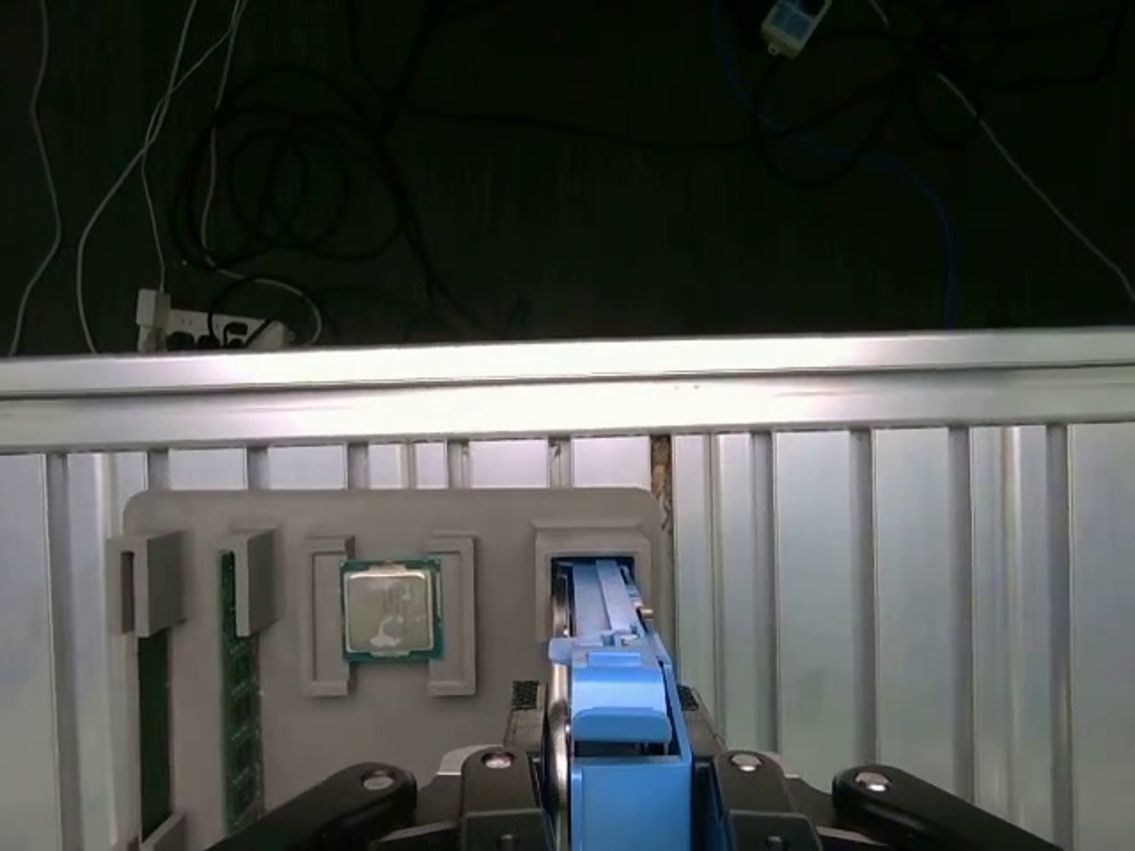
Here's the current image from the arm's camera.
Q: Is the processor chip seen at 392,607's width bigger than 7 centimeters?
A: No.
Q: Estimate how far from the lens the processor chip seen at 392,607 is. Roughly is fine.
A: 26 centimeters.
